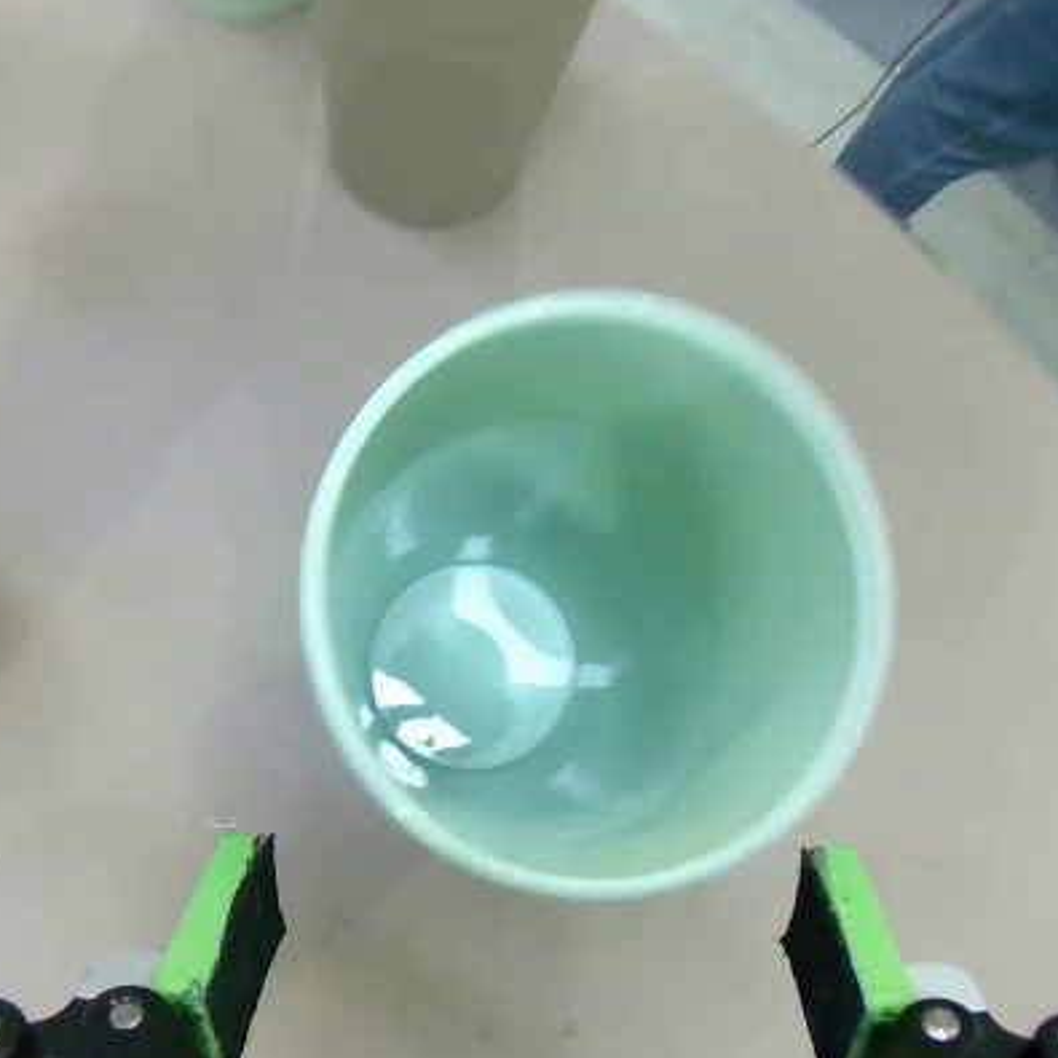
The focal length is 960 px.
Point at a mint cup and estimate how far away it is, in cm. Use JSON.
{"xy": [646, 486], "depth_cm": 19.3}
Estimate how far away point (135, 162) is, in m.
0.300
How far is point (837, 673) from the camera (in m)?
0.143
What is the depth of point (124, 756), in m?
0.271
